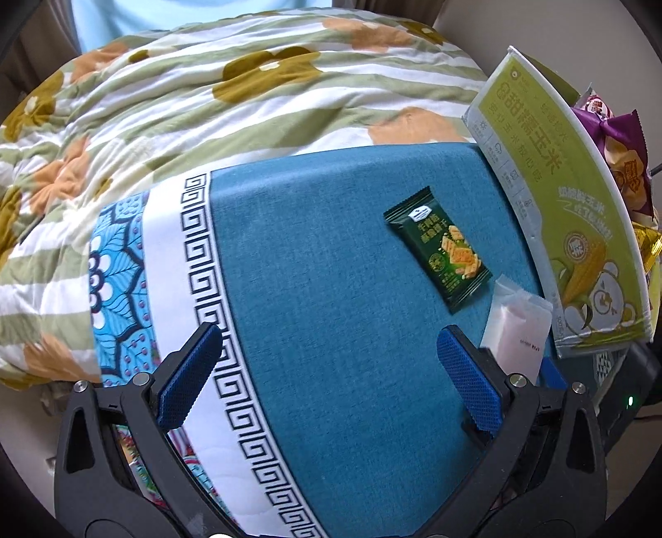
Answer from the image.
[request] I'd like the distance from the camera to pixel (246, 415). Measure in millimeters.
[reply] about 138mm
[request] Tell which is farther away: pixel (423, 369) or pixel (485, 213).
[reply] pixel (485, 213)
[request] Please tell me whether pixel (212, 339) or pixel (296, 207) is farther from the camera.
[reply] pixel (296, 207)
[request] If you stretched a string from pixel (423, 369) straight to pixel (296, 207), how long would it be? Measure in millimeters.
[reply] about 153mm
